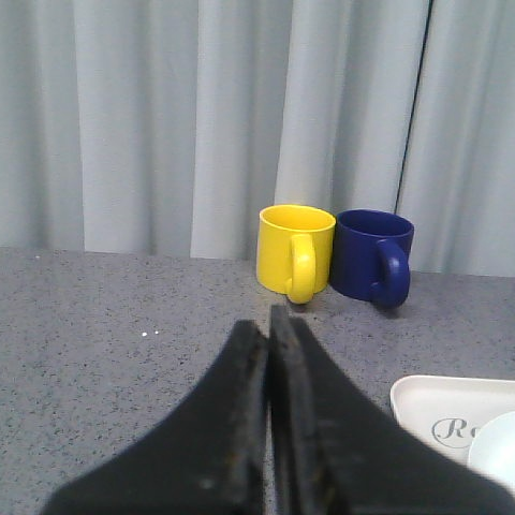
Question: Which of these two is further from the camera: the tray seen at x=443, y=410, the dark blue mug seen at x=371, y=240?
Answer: The dark blue mug, it's more distant.

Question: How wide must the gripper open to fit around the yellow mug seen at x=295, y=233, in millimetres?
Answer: About 83 millimetres, judging by the image.

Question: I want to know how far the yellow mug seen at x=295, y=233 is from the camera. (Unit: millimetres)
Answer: Approximately 572 millimetres.

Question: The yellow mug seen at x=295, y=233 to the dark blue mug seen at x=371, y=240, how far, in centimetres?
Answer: Straight line: 8.3 centimetres.

